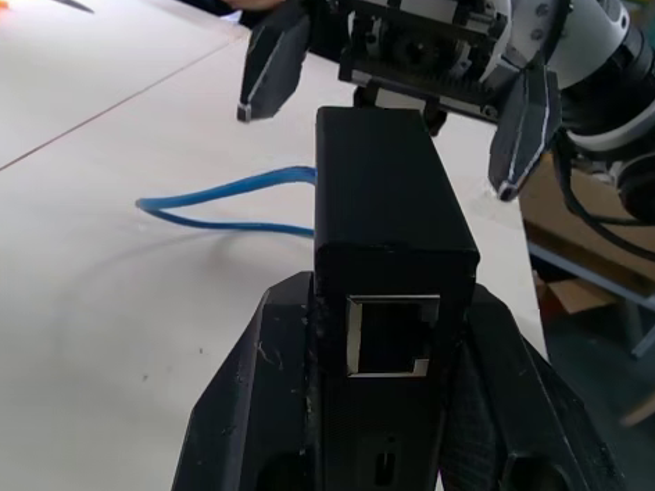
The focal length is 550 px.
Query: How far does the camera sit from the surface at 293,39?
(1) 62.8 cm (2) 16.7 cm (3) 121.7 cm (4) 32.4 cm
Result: (2) 16.7 cm
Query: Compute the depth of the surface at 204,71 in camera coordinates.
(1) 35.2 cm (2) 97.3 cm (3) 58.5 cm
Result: (3) 58.5 cm
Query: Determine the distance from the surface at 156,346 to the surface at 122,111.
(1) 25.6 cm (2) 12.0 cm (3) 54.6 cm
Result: (1) 25.6 cm
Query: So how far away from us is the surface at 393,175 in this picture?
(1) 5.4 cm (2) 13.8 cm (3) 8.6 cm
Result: (3) 8.6 cm
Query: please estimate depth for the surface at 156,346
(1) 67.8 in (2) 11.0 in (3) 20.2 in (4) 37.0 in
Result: (2) 11.0 in
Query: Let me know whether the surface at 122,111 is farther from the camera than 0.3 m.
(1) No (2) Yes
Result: (2) Yes
